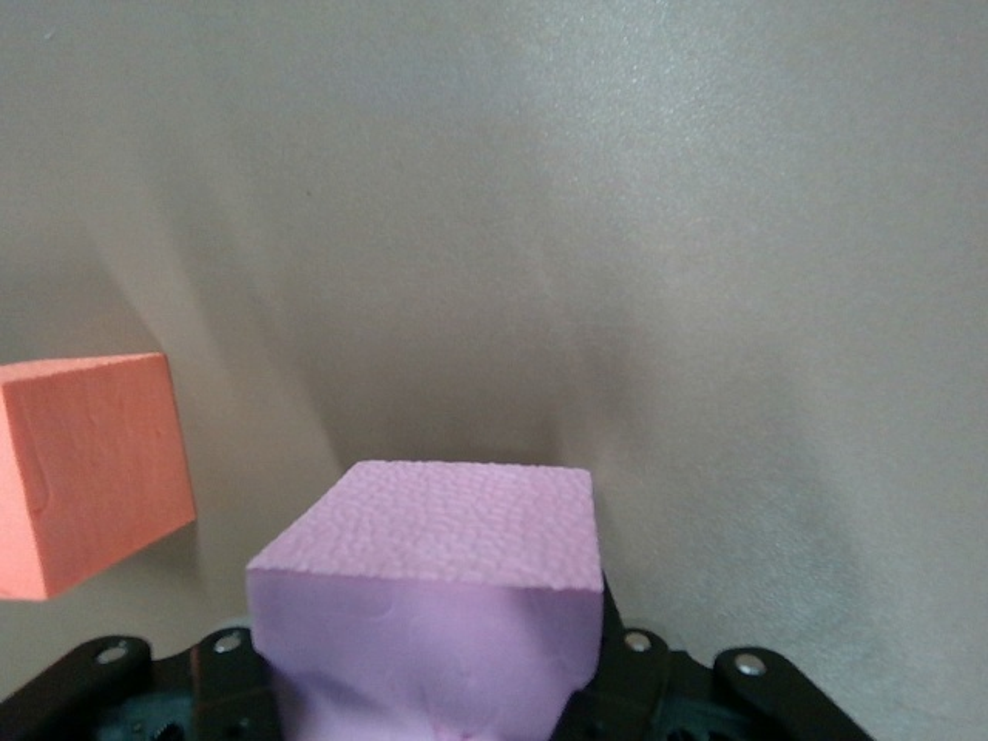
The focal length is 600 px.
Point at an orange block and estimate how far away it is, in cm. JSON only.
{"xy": [94, 471], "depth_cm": 17.8}
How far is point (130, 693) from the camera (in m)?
0.098
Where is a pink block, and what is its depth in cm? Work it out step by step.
Location: (426, 609)
Endpoints: (250, 601), (601, 601)
Size in pixels = 601 - 250 = 351 px
Physical size ≈ 6.0 cm
Distance = focal length × physical size / size in pixels = 600 × 6.0 / 351 = 10.3 cm
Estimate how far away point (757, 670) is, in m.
0.104
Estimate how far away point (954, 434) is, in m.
0.160
